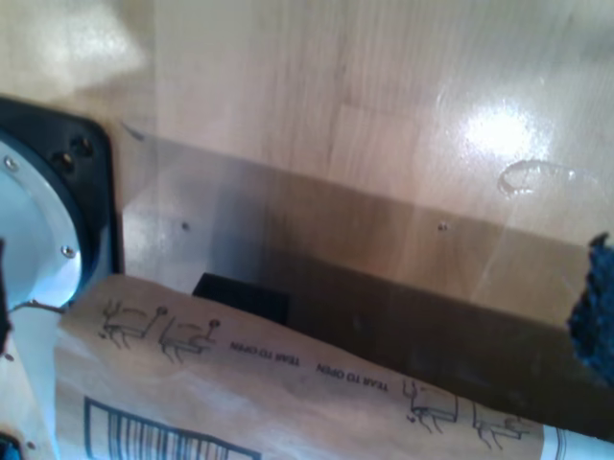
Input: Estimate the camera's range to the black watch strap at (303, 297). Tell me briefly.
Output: I don't see the black watch strap anywhere in the frame.
